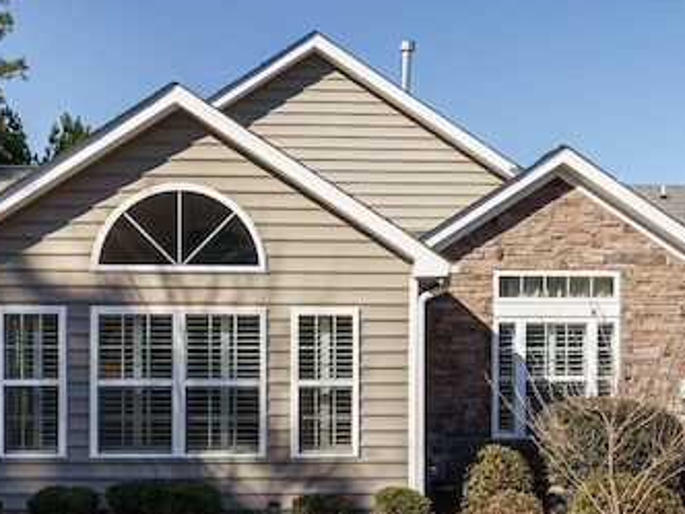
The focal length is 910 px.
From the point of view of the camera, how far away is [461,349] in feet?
40.9

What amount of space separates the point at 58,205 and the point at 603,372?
298 inches

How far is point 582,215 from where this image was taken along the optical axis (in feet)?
41.7

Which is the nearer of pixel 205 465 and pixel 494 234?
pixel 205 465

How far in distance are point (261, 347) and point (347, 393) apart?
115cm

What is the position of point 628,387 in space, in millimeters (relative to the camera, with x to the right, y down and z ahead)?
(3755, 1718, 12102)

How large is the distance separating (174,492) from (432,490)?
372cm

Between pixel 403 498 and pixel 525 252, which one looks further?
pixel 525 252

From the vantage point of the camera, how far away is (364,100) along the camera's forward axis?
1529 cm

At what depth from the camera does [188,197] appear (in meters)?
10.6

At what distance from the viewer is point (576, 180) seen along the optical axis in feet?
41.8

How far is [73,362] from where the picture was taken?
10.3m

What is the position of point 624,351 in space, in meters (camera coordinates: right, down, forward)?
(3.85, 1.31, 12.59)

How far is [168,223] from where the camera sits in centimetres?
1055

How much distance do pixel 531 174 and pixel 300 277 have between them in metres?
3.82

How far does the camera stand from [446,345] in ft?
40.9

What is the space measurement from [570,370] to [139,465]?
603cm

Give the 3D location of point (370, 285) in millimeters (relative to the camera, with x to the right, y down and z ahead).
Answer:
(323, 344, 10723)

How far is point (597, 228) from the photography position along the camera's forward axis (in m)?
12.7

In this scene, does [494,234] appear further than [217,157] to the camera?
Yes

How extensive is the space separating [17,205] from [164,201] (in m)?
1.65
